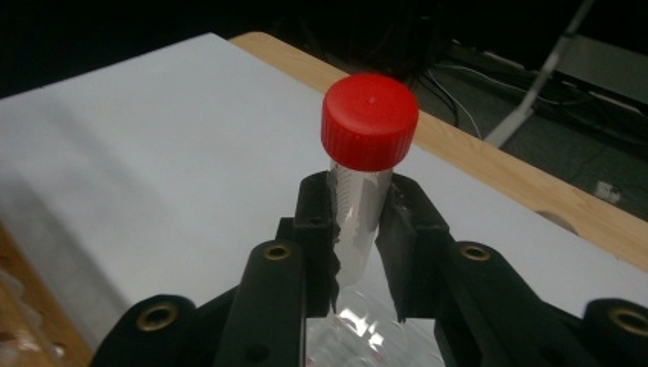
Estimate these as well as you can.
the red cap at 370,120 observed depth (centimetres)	5.5
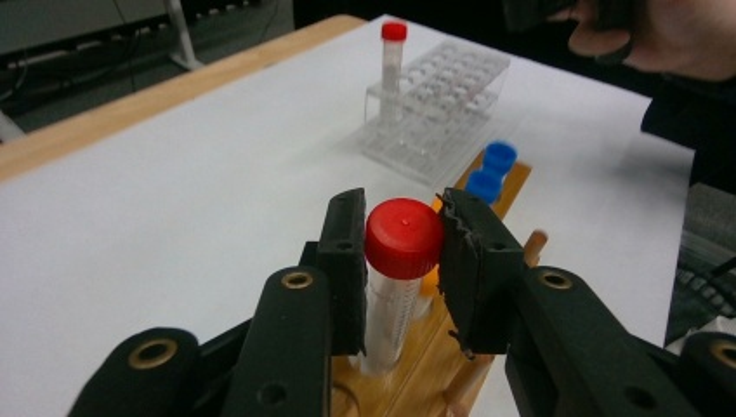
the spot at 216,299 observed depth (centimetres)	26.2
